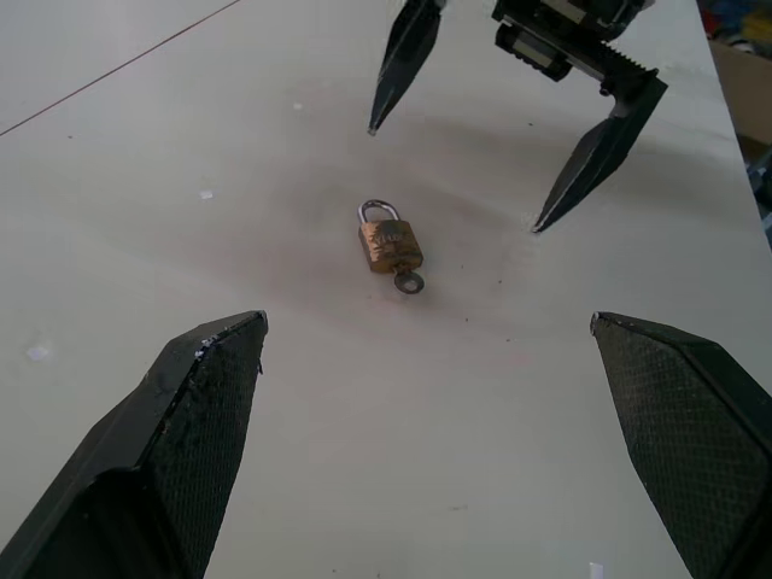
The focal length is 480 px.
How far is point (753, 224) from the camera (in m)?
0.27
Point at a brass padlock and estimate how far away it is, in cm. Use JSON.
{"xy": [390, 244], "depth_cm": 20.5}
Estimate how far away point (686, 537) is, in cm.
7.0
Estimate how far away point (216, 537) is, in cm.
7.3
